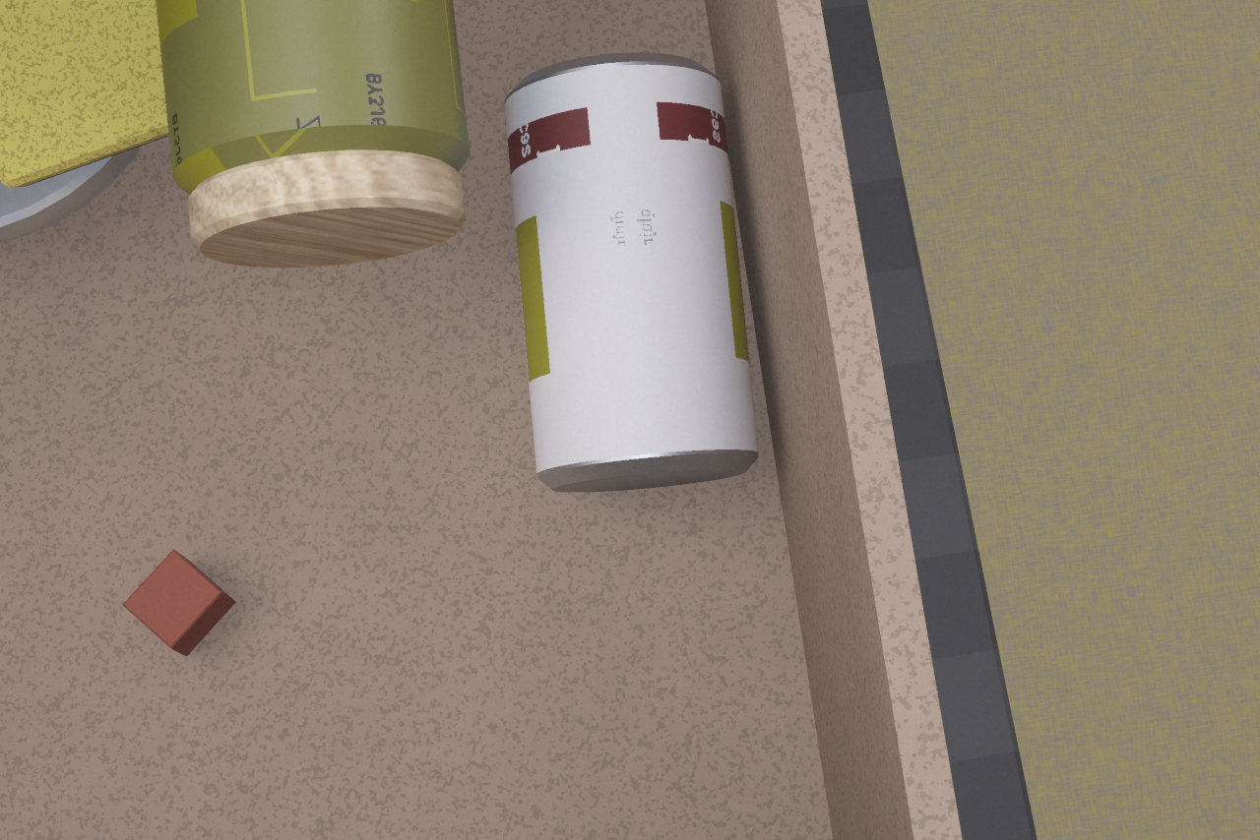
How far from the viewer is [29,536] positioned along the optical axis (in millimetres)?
590

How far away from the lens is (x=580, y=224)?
1.764 feet

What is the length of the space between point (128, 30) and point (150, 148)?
9.4cm

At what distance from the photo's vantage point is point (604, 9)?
63.2 centimetres

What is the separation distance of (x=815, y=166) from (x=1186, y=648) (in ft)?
3.672

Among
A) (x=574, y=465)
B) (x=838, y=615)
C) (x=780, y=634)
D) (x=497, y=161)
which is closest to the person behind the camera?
(x=838, y=615)

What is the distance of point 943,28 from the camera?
5.219 ft

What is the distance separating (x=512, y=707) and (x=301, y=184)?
0.185 meters

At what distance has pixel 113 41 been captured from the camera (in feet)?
1.741

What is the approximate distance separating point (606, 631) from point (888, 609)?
180 mm

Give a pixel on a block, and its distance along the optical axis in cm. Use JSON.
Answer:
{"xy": [179, 603], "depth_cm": 56.3}

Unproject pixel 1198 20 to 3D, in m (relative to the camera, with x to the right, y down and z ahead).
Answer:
(0.479, -0.337, 1.591)

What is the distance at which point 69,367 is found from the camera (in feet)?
1.978

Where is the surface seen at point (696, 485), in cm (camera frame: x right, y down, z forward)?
(2.1, 2.1, 59.2)

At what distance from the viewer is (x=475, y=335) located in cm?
60.5

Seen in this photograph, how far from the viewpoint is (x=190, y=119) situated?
48.5cm

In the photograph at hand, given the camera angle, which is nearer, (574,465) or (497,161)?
(574,465)
